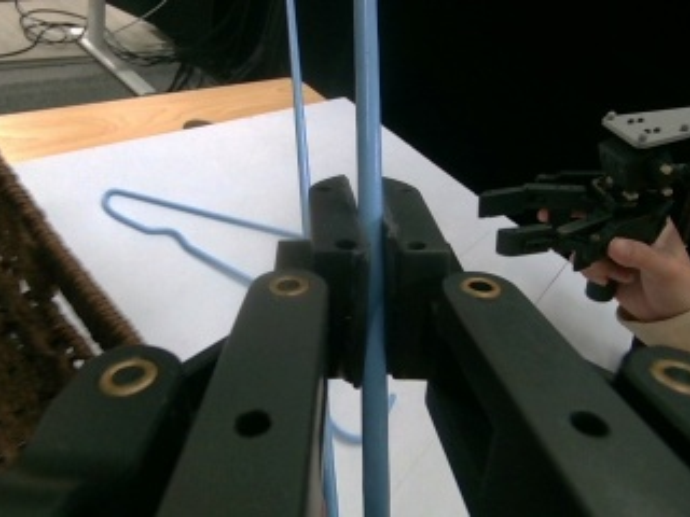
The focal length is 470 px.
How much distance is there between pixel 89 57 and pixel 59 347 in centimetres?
188.1

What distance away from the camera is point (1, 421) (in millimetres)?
242

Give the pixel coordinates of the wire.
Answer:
(367,119)

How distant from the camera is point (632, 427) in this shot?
53mm

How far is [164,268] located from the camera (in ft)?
1.184

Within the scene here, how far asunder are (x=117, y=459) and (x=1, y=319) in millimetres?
296

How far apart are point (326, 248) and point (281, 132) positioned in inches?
20.13

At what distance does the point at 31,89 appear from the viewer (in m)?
1.463

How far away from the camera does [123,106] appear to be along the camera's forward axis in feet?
1.724

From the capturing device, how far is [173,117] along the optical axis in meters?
0.546

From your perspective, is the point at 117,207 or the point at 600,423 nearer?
the point at 600,423

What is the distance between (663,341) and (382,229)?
0.412 m

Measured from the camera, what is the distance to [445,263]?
3.48 inches

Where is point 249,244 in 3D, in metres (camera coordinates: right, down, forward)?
(-0.086, -0.013, 0.414)

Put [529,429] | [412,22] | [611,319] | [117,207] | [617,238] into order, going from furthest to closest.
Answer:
[412,22]
[611,319]
[117,207]
[617,238]
[529,429]

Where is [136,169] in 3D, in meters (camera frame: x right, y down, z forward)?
(-0.194, -0.083, 0.428)

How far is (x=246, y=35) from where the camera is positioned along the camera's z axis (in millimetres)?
1664

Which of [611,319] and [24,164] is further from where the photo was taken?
[611,319]
